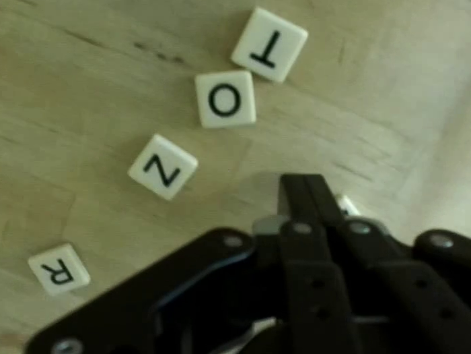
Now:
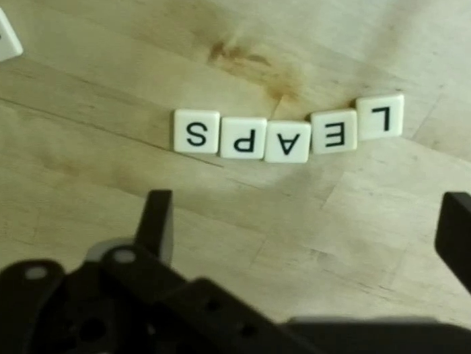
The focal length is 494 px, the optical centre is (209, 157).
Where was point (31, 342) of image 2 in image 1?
on the gripper
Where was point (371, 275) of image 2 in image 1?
out of view
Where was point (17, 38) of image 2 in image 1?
hidden
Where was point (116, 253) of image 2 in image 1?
on the gripper
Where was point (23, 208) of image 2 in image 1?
out of view
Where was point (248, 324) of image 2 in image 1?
on the gripper
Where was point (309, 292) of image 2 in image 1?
out of view
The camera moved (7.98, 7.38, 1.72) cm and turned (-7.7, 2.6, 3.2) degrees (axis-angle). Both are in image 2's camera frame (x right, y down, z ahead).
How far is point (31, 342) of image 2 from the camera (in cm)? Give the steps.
Match in image 1: it moves with the camera, so can't triangulate
Depth by eye ≈ 8.8 cm
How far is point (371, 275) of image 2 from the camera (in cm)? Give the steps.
Match in image 1: out of view, so can't triangulate
Depth by eye ≈ 25.2 cm
